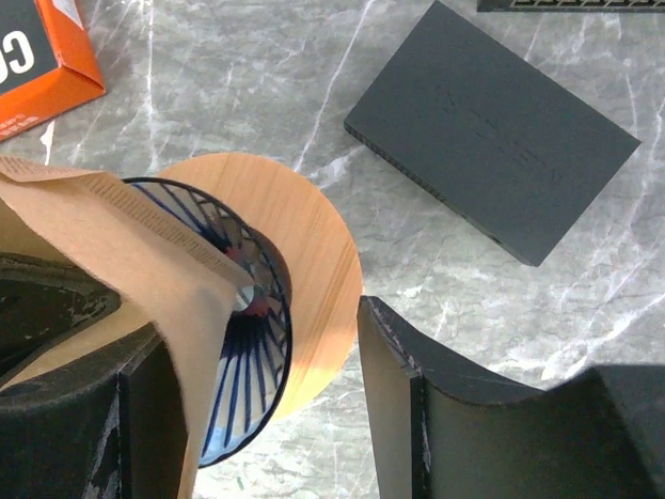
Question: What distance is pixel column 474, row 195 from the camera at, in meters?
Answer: 0.307 m

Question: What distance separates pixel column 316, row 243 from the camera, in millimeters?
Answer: 197 mm

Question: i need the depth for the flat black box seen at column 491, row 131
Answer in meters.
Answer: 0.306 m

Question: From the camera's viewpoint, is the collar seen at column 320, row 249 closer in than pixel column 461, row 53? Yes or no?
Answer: yes

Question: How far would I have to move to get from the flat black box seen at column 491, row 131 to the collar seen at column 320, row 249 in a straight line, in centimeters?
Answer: 17.1 cm

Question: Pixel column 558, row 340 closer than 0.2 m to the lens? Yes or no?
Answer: no

